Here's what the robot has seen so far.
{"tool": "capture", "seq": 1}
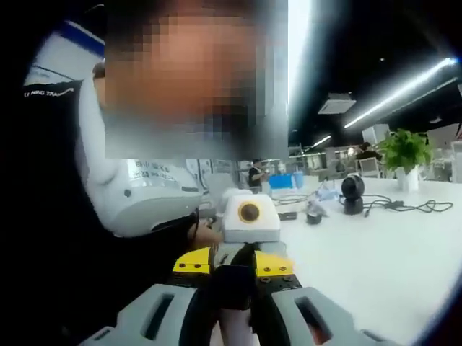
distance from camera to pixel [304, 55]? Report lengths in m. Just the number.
1.83
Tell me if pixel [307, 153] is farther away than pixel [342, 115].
Yes
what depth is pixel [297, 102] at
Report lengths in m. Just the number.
3.51
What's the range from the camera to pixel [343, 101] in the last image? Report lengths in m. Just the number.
2.97
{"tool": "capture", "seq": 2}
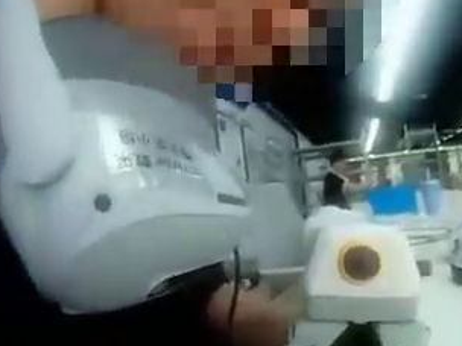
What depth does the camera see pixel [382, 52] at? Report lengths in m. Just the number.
3.72
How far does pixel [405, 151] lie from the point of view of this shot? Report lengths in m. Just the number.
5.31
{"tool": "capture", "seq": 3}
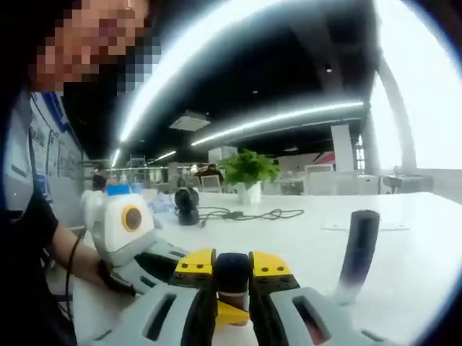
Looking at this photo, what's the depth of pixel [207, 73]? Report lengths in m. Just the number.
2.27
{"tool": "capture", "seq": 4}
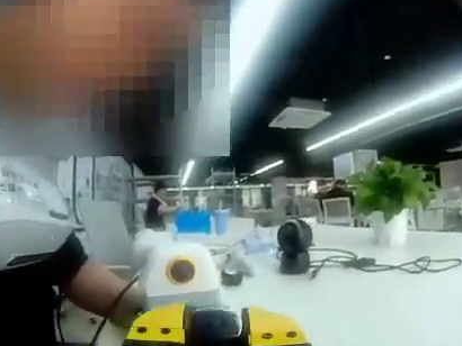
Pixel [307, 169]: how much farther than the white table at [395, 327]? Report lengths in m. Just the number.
5.50
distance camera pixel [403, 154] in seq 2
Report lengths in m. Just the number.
5.33
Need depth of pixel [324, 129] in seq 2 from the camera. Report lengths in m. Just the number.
6.10
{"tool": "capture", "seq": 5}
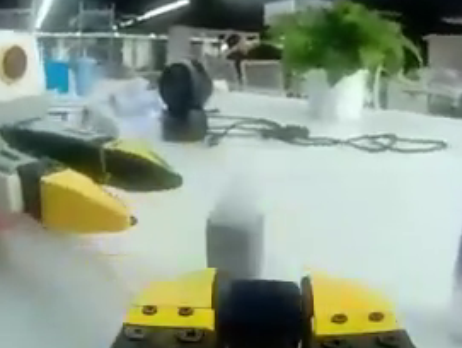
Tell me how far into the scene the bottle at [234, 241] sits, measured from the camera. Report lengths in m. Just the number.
0.16
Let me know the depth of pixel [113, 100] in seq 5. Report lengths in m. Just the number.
0.85
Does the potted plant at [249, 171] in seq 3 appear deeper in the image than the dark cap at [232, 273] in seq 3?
Yes
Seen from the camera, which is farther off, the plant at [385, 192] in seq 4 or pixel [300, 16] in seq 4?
pixel [300, 16] in seq 4
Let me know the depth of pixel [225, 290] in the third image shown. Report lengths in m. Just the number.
0.09
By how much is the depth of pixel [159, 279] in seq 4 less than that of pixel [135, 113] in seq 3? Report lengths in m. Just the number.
2.82
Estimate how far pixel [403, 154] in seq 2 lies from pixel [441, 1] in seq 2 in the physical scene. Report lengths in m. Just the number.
3.40
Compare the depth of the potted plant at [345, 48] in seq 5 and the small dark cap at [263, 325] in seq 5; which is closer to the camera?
small dark cap
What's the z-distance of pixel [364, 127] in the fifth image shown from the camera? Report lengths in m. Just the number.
0.78
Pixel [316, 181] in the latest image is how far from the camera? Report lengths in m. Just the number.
0.41
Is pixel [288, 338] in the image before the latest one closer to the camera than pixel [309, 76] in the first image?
Yes
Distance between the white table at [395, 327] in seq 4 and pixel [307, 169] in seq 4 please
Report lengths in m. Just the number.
5.75
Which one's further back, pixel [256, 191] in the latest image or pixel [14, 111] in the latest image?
pixel [256, 191] in the latest image
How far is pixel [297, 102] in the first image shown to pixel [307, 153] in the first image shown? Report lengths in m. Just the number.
2.44
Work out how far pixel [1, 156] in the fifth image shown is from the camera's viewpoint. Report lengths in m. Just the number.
0.18
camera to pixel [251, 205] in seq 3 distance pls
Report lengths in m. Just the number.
0.89
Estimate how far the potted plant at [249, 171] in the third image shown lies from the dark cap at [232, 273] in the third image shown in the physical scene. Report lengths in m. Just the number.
0.77
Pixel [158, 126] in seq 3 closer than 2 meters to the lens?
No
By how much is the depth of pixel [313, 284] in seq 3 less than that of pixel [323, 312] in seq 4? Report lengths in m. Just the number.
0.16
